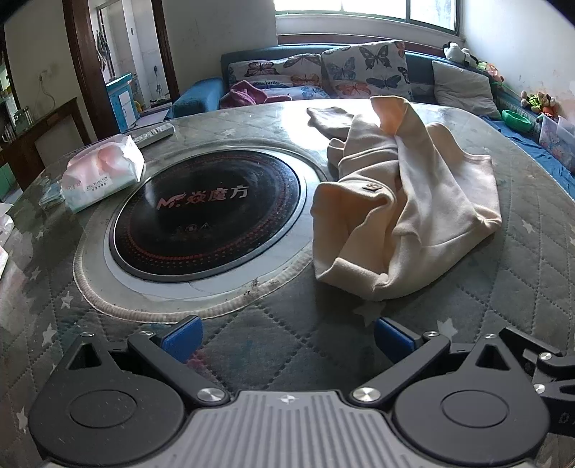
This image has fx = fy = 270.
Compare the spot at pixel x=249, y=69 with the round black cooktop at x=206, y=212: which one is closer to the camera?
round black cooktop at x=206, y=212
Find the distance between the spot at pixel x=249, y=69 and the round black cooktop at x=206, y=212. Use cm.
164.1
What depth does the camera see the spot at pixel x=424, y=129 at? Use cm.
28.5
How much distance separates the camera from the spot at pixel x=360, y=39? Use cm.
169.2
